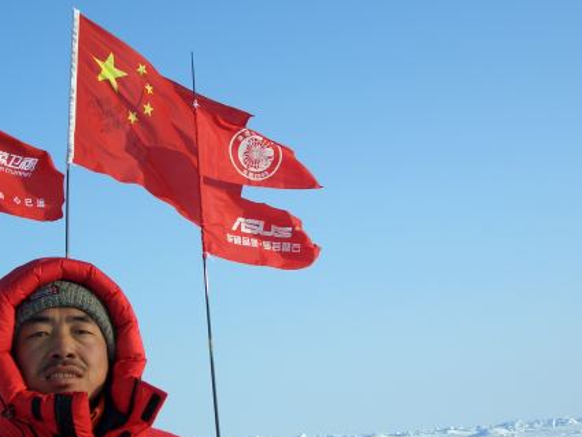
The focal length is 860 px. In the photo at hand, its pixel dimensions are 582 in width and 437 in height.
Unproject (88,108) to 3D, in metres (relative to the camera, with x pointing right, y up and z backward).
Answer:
(-1.92, 1.04, -8.14)

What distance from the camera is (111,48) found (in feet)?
27.6

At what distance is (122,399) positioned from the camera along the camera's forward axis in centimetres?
227

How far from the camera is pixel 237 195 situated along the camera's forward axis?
8.69 metres

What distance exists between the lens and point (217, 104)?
8.69 metres

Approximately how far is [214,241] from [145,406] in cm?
613

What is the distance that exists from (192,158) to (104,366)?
6.21m

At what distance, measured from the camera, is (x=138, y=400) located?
225cm

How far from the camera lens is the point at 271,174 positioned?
8780 millimetres

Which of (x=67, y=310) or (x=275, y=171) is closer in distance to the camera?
(x=67, y=310)

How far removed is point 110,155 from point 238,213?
1399 mm

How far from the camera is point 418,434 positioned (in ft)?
77.9

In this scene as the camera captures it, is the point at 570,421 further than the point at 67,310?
Yes

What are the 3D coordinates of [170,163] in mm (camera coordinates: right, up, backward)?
(-1187, 539, -8460)

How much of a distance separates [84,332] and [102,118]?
603 cm

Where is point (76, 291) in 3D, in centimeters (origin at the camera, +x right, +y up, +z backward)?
(-62, -21, -248)

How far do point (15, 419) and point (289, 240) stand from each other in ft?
22.0

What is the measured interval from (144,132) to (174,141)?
311 mm

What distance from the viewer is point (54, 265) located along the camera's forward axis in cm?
248

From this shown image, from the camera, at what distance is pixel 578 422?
76.7ft

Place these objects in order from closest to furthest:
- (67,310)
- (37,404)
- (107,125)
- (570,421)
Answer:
(37,404) → (67,310) → (107,125) → (570,421)

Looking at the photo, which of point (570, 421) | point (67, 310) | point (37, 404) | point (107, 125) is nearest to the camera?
point (37, 404)

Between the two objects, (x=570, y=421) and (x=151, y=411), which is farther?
(x=570, y=421)
